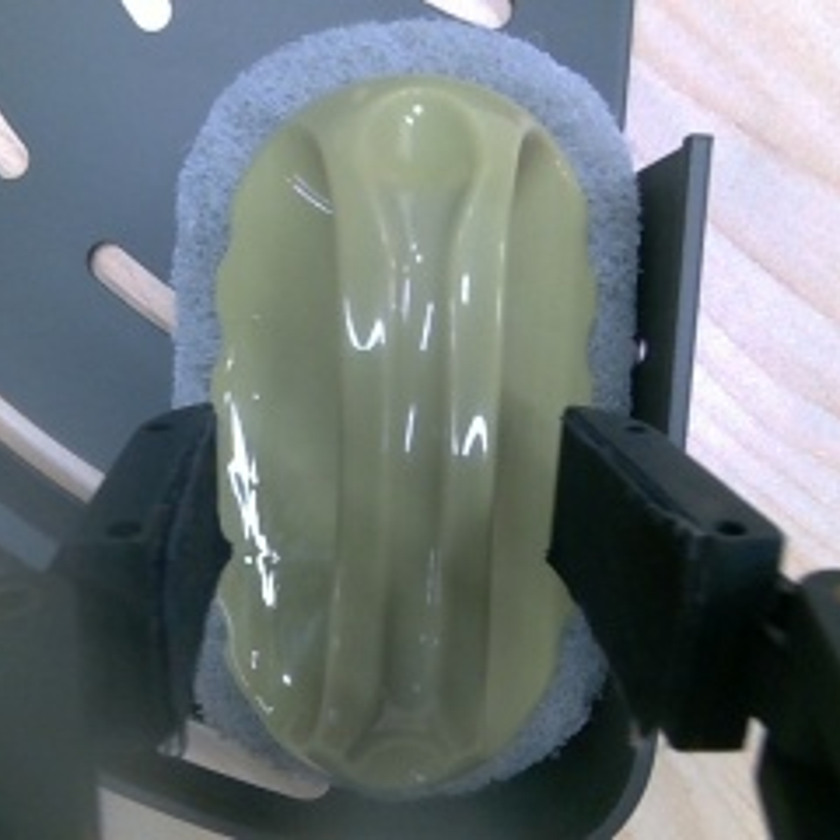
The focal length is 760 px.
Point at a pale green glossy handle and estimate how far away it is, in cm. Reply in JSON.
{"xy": [407, 285], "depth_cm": 9.3}
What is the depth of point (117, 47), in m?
0.149
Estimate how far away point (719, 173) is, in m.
0.147
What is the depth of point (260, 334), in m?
0.106
